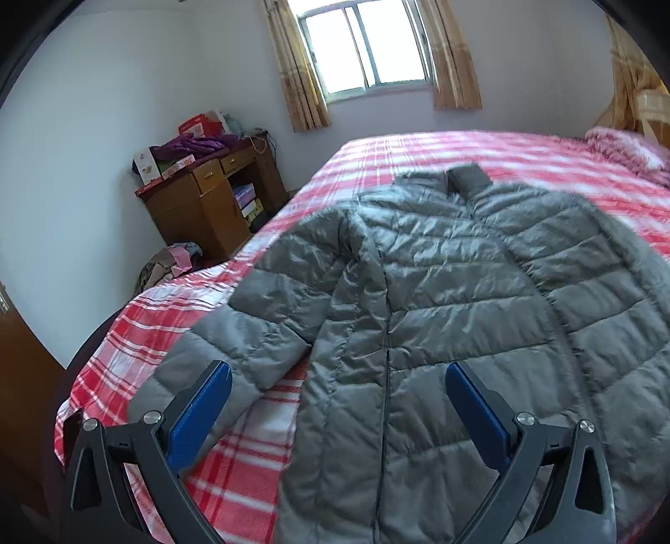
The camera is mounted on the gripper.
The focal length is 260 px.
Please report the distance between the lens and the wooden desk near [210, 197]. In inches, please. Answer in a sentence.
The wooden desk near [210, 197] has a depth from the camera of 56.8 inches.
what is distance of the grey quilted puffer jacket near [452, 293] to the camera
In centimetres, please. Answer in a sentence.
The grey quilted puffer jacket near [452, 293] is at a depth of 23.6 centimetres.
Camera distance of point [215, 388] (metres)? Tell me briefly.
The camera is separated from point [215, 388] by 0.097 metres.
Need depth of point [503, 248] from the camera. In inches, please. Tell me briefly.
The distance from the camera to point [503, 248] is 11.2 inches.
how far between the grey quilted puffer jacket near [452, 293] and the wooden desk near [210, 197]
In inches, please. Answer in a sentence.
Measured point to point, the grey quilted puffer jacket near [452, 293] and the wooden desk near [210, 197] are 64.3 inches apart.
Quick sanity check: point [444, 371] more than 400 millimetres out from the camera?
no
